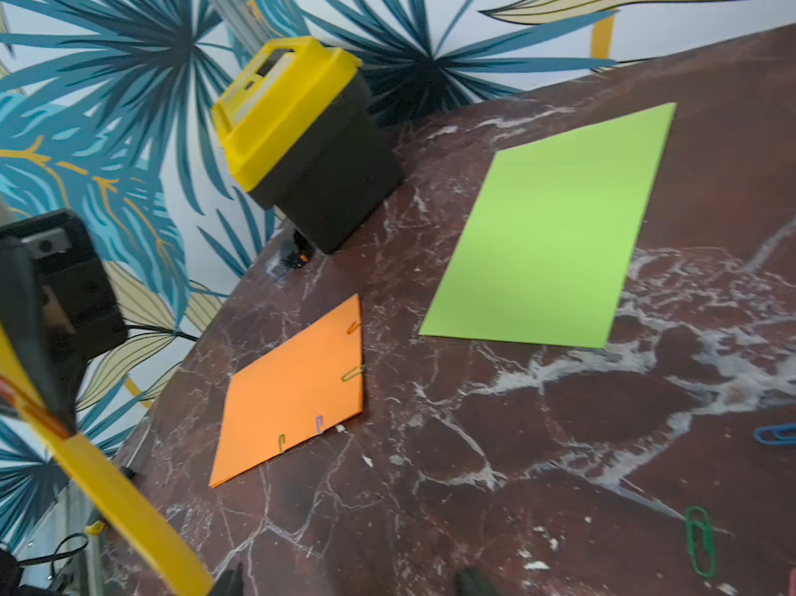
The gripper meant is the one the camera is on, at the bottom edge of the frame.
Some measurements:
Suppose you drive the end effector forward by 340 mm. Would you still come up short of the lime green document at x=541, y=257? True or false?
False.

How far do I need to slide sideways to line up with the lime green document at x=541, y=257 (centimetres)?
15.2 cm to the right.

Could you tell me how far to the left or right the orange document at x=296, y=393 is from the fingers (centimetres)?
5.6 cm to the left.

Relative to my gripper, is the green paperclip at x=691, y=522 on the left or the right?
Right.

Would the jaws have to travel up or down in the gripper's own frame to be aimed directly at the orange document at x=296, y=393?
Down.

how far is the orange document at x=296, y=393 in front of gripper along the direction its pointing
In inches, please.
Approximately 12.5 in.

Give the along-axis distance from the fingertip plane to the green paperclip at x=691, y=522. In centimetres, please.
Approximately 8.1 cm.

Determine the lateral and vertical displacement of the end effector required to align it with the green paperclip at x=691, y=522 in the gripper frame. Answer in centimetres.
16.0 cm to the right, 6.7 cm down.

